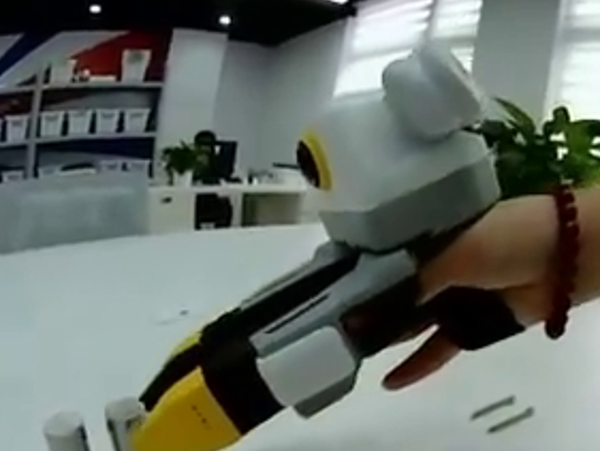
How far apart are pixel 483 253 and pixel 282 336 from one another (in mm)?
83

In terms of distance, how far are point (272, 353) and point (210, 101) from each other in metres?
5.499

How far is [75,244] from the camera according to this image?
96.0 centimetres

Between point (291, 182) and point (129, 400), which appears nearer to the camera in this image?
point (129, 400)

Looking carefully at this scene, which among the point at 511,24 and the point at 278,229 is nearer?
the point at 278,229

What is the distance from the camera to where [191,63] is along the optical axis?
5158 millimetres

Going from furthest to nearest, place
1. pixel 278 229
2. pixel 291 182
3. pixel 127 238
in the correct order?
1. pixel 291 182
2. pixel 278 229
3. pixel 127 238

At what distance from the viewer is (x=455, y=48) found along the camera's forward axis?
10.408 feet

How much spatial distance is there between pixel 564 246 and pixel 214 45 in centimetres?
572.4

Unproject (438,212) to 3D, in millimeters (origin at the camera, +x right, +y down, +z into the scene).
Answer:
(51, -6, 165)

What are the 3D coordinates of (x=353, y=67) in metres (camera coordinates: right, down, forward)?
(0.424, -1.565, 4.273)

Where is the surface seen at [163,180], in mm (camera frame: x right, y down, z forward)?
(-1085, -390, 3454)

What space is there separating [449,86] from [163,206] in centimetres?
285.8

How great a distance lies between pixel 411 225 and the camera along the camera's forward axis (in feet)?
0.535

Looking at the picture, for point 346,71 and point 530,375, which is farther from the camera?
point 346,71

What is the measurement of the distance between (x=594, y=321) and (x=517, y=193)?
321mm

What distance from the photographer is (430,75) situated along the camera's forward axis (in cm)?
15.7

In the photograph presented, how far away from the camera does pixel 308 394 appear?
0.502ft

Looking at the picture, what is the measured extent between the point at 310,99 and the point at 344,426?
478.3cm

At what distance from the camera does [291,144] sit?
16.686 feet

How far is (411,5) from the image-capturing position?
11.937ft

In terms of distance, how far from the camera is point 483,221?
0.565 ft

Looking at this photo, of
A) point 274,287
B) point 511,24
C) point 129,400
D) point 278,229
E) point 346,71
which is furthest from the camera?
point 346,71
